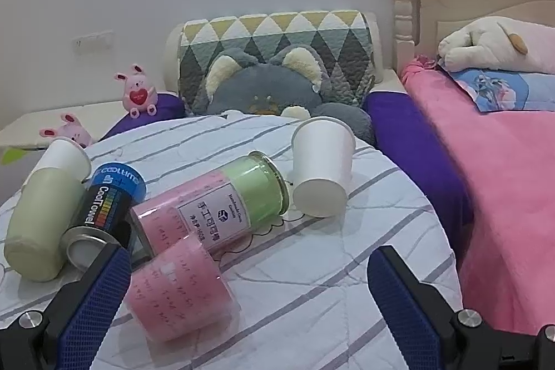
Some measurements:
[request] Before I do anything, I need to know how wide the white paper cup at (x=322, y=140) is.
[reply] 56 mm
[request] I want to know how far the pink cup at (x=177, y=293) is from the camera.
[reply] 206 mm
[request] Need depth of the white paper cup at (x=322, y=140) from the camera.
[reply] 330 mm
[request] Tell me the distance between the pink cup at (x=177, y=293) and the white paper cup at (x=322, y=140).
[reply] 201 mm
